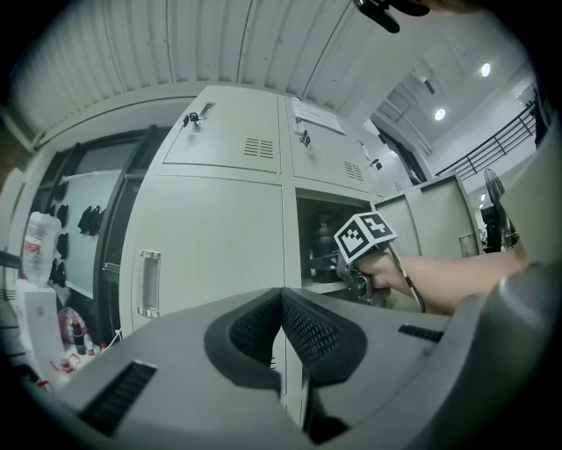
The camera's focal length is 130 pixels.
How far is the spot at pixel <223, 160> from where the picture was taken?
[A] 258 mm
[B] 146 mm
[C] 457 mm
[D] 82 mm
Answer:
A
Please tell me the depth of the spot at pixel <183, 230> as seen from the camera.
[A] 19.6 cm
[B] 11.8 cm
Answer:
A
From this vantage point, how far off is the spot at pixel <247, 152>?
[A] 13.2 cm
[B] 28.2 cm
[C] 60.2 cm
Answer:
B
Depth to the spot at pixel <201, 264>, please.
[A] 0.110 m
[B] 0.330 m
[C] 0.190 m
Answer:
C
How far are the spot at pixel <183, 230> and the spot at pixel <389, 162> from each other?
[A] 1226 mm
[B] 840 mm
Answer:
B
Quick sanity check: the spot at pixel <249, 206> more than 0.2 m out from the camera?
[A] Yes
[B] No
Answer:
A
